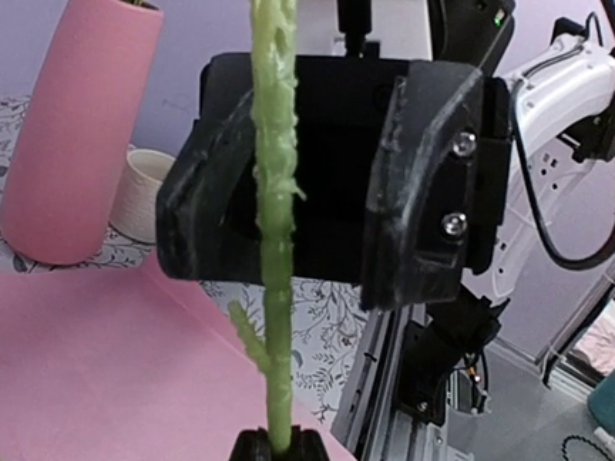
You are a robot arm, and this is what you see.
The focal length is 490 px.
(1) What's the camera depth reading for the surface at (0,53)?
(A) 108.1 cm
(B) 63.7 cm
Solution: B
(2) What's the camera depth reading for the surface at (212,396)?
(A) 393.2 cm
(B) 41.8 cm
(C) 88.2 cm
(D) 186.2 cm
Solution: B
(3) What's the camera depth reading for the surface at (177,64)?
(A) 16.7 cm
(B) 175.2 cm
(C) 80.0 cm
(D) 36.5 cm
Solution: C
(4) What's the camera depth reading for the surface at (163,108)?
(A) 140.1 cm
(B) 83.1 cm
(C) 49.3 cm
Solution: B
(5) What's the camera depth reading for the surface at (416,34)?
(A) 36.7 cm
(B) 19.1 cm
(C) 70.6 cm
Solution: B
